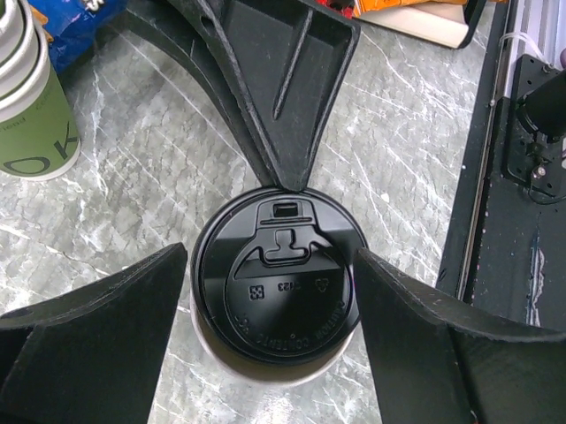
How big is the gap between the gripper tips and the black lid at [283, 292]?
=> 20 mm
